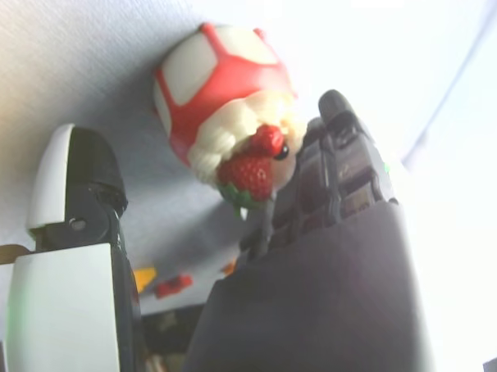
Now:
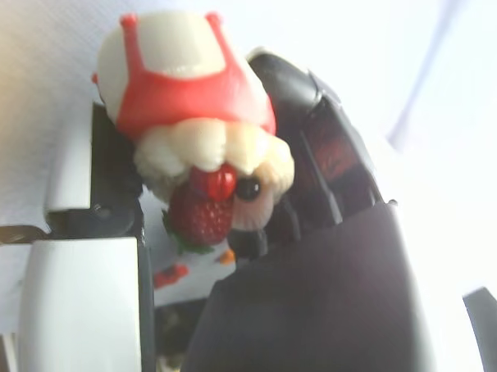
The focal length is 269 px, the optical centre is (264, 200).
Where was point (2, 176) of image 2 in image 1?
[2, 201]
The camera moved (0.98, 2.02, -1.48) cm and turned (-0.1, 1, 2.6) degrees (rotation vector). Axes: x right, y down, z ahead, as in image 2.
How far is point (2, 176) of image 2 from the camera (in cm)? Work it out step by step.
Match in image 1: (2, 201)
Lens distortion: small
With the camera's turn undone = (2, 201) rotated by (0.1, -1, -2.6) degrees = (-7, 213)
Disparity in y = 213 - 176 = 37 px
Pixels from centre = 213 - 200 = 13 px
Depth = (focal length × move down - pixels from centre × move ahead) / disparity = (269 × 2.02 - 13 × (-1.48)) / 37 = (543.38 - (-19.24)) / 37 = 562.62 / 37 = 15.2 cm
